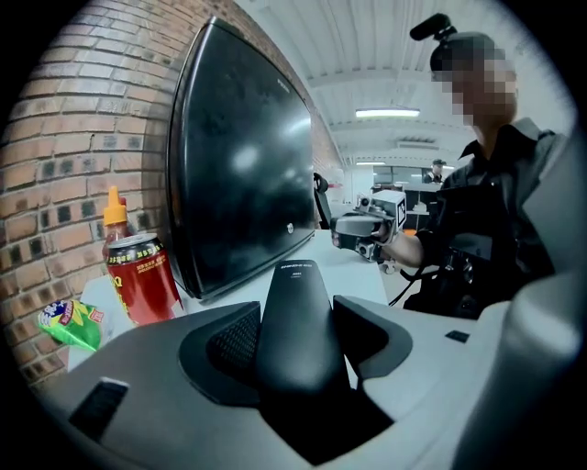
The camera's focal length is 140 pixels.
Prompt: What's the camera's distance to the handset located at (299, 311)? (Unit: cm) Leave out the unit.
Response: 8.5

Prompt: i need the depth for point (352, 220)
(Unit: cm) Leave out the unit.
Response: 23.3

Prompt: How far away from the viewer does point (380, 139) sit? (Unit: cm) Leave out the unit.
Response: 321.4

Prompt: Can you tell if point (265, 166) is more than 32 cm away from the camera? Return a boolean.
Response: false

